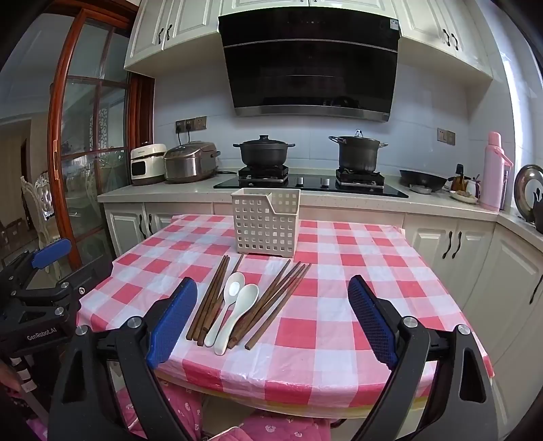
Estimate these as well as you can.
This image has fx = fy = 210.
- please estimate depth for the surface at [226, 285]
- 35.4 centimetres.
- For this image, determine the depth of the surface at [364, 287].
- 9.6 centimetres.
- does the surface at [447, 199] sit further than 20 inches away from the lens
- Yes.
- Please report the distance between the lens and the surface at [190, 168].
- 99.3 centimetres.
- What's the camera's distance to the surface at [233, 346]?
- 24.8 centimetres.
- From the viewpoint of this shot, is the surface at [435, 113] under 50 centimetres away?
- No.
